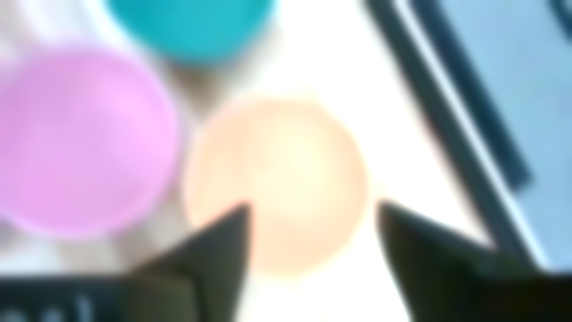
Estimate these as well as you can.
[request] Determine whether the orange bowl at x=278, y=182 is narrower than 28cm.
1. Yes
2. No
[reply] 1
